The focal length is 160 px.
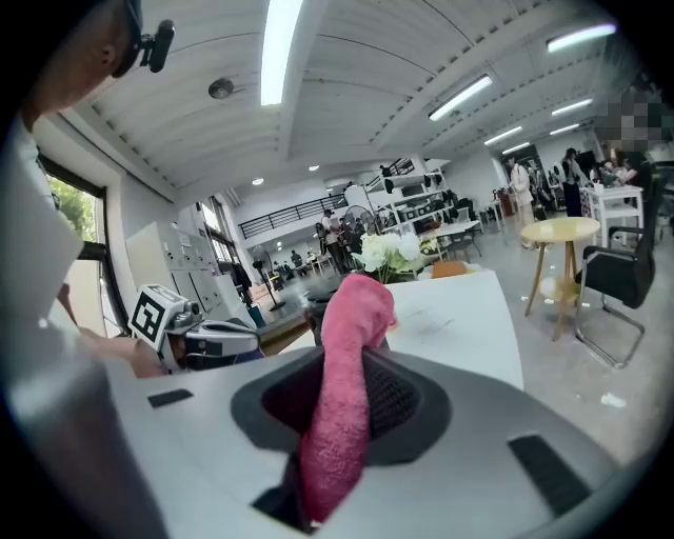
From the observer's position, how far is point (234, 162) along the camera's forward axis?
198.2 centimetres

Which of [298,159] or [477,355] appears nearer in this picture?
[477,355]

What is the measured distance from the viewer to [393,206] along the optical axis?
253.0 centimetres

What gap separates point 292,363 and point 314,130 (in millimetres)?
3066

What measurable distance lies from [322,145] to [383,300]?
3368 millimetres

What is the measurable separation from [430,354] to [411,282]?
0.49 meters

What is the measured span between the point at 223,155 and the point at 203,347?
282.0cm

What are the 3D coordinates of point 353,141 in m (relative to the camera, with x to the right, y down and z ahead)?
(0.209, -2.525, 2.713)

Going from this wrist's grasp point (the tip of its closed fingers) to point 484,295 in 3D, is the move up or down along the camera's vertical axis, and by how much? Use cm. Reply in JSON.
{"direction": "down", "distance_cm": 3.8}

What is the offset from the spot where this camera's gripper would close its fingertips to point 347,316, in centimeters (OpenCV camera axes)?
(1.0, -1.9, 0.1)

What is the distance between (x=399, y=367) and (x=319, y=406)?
0.183ft

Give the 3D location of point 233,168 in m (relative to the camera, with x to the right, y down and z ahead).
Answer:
(-1.771, -1.587, 2.032)

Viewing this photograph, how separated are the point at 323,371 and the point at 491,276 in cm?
70.4

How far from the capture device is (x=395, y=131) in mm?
2386

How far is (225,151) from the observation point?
1670mm

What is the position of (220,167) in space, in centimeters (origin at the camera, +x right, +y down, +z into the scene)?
(-193.9, -157.4, 191.3)

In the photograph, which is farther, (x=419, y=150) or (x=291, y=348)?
(x=419, y=150)

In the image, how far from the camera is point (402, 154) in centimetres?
342.6

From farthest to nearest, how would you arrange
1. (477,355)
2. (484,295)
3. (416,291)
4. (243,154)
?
(243,154)
(416,291)
(484,295)
(477,355)

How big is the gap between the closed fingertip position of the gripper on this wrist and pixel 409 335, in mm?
392

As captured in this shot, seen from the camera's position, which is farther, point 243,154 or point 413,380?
point 243,154

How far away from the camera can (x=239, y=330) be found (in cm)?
20.6

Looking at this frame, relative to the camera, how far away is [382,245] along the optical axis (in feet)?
1.24

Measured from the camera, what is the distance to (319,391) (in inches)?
3.23

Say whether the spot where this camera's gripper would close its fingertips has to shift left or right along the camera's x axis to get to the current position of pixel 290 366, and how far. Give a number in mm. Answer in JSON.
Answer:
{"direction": "left", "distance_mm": 19}

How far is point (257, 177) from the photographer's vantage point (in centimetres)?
232.8

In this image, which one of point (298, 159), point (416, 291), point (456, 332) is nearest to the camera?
point (456, 332)
